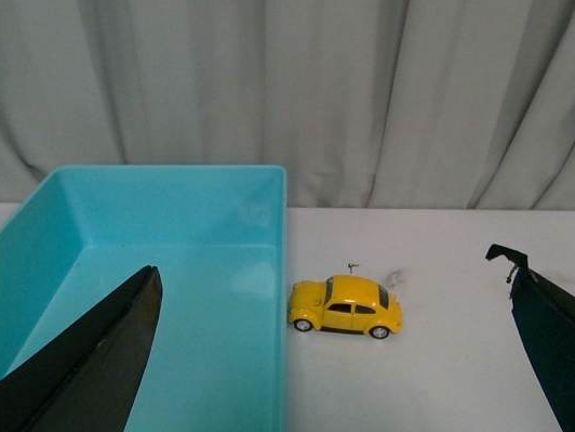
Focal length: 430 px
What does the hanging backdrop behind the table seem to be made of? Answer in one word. Fabric
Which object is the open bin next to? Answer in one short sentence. The bin is next to a yellow toy car.
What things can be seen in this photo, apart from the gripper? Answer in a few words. Blue bin, yellow toy car, white table, grey curtain
Where does the yellow beetle toy at pixel <346, 306> sit laterally compared with the fingertips? Give it in inches. Return JSON. Positive means right. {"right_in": 1.6}
